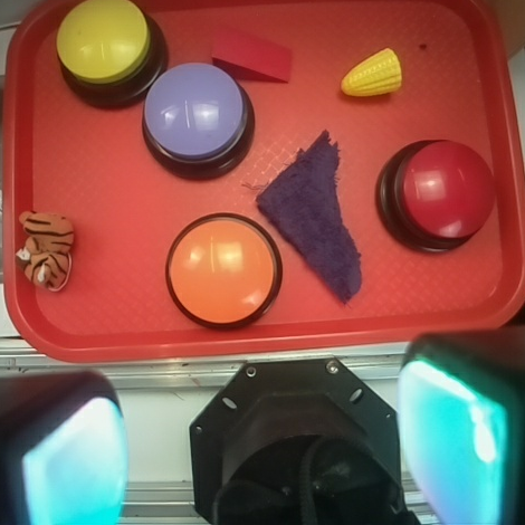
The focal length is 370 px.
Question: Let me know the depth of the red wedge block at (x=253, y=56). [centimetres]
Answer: 29.3 centimetres

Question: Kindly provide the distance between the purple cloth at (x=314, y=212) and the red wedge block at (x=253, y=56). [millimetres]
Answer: 138 millimetres

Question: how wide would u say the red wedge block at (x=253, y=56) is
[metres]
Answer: 0.037 metres

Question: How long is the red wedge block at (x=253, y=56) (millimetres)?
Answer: 64 millimetres

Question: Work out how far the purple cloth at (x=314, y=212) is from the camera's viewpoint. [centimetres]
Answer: 28.2 centimetres

